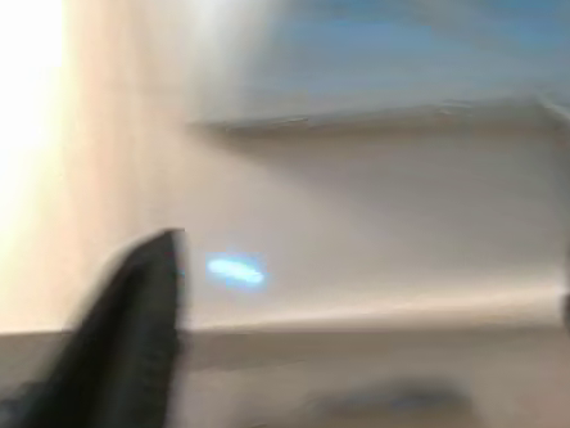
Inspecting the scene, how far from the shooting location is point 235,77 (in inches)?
21.87

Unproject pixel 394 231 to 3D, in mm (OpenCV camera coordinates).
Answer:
(82, 15, 629)

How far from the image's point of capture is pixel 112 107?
0.585 metres

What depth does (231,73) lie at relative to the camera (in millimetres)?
557

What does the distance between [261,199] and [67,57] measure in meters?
0.170

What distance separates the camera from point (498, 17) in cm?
72.7

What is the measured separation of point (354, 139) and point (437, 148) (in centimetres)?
7.4

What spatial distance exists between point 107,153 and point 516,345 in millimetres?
331

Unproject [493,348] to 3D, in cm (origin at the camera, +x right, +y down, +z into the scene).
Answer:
(15.6, 10.2, 61.6)

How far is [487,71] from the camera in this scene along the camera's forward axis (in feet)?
2.250

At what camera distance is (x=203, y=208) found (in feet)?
1.920

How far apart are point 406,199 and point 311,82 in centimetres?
11.8

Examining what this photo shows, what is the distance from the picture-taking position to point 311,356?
567 millimetres

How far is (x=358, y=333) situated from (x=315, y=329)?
34 millimetres

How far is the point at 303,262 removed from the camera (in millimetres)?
587

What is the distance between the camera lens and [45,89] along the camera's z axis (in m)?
0.596

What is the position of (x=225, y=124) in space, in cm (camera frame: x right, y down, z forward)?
(-4.2, -6.1, 59.5)
